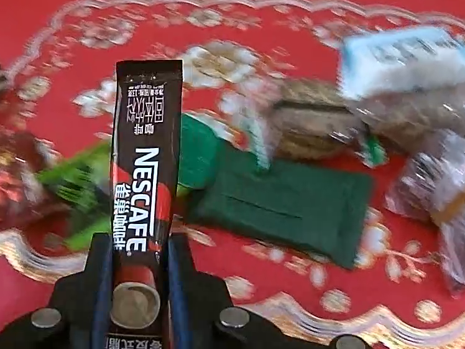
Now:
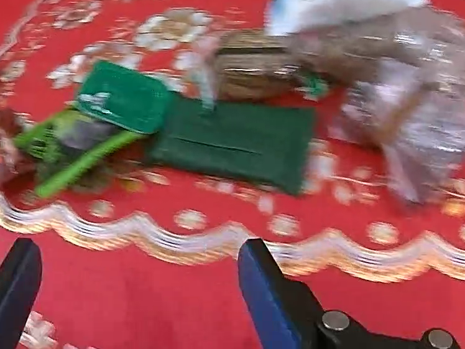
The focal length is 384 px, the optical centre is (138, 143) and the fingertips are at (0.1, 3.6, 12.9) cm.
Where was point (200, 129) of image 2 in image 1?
[251, 187]
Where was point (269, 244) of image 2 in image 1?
[319, 320]
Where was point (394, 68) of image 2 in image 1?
[455, 143]
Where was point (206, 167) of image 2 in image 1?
[256, 231]
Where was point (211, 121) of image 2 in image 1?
[263, 180]
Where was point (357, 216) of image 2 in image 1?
[406, 293]
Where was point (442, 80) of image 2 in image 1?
out of view
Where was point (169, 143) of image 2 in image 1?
[217, 200]
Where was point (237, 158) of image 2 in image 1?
[290, 224]
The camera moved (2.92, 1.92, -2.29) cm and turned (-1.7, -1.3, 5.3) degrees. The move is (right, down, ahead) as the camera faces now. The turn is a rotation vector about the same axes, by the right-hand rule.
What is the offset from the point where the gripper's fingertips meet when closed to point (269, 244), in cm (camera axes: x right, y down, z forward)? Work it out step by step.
In image 1: (319, 320)
Lens distortion: too large to triangulate
Depth ≈ 16.6 cm
Right of the camera ≈ 6.0 cm
Down from the camera ≈ 4.7 cm
Offset = (right, down, depth) − fingertips = (6.0, 4.7, 16.6) − (0.1, 3.6, 12.9) = (5.9, 1.1, 3.7) cm
Between the fingers? no
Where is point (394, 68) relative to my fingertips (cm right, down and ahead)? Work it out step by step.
In image 1: (455, 143)
Lens distortion: too large to triangulate
Depth ≈ 15.4 cm
Right of the camera ≈ 12.4 cm
Down from the camera ≈ -3.6 cm
Offset = (right, down, depth) − fingertips = (12.4, -3.6, 15.4) − (0.1, 3.6, 12.9) = (12.3, -7.2, 2.5) cm
Between the fingers? no
